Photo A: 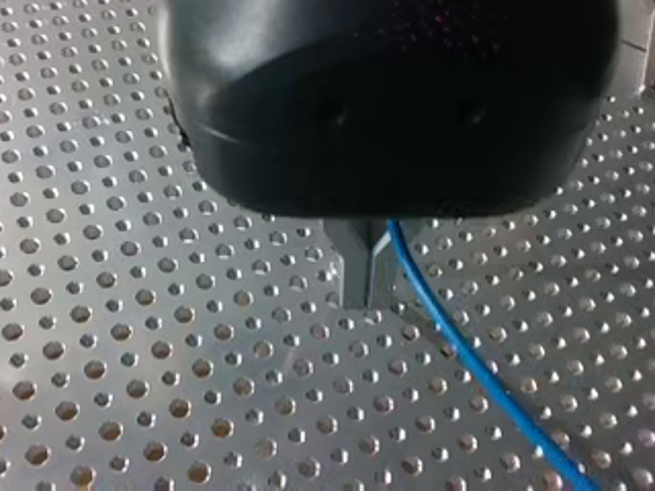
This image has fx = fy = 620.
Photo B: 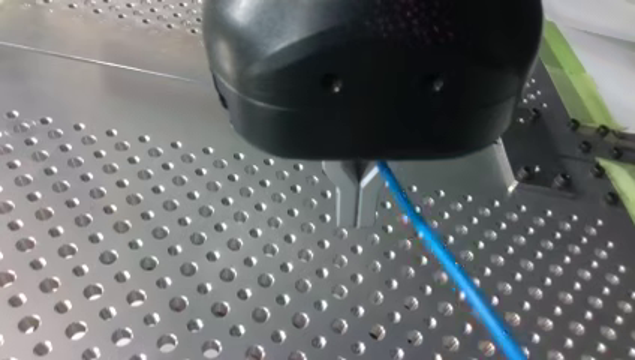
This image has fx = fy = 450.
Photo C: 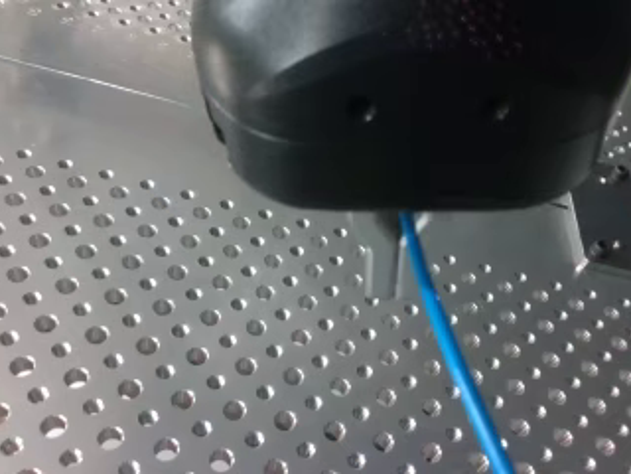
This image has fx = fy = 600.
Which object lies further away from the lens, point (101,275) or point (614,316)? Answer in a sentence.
It's point (614,316).
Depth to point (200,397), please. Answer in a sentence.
It's roughly 0.234 m from the lens.
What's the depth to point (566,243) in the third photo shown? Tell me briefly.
0.342 m.
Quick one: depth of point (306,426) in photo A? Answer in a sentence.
I'd estimate 0.267 m.
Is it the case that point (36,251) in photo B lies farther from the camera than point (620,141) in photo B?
No
